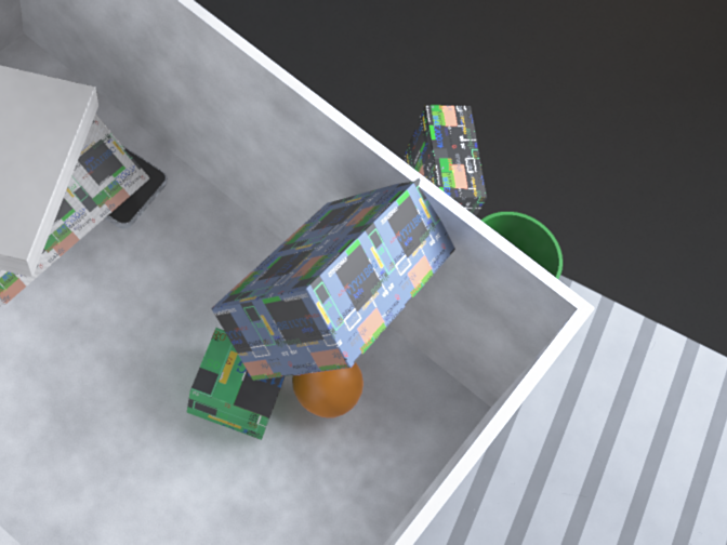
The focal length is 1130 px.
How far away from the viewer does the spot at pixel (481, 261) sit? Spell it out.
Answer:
eighty-seven centimetres
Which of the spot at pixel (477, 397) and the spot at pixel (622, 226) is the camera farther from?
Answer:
the spot at pixel (622, 226)
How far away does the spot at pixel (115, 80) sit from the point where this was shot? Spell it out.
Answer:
one hundred five centimetres
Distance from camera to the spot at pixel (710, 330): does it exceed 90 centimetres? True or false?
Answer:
true
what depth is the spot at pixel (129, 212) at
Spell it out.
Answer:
one hundred three centimetres
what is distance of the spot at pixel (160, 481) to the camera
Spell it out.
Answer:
ninety-four centimetres
